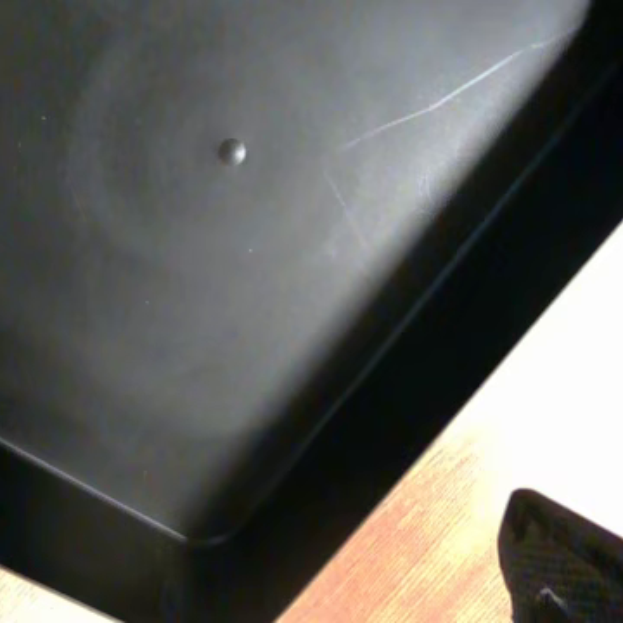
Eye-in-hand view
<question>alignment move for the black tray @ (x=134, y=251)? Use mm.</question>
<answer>left 31 and up 13</answer>
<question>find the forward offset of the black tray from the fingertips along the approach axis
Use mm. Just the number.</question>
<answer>100</answer>
